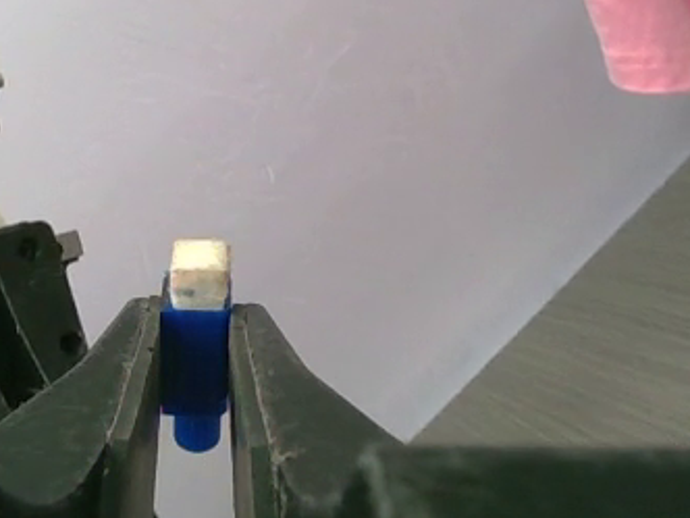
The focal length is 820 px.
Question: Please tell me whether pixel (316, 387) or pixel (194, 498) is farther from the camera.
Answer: Pixel (194, 498)

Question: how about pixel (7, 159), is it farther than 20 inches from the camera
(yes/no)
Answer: Yes

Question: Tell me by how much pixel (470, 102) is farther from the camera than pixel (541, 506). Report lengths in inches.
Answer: ~31.0 inches

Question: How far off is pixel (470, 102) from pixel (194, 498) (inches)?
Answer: ~18.2 inches

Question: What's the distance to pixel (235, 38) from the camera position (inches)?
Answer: ~28.5 inches

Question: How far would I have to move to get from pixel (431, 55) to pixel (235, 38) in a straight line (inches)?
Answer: ~7.7 inches

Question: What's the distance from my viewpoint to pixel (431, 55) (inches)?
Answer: ~31.5 inches

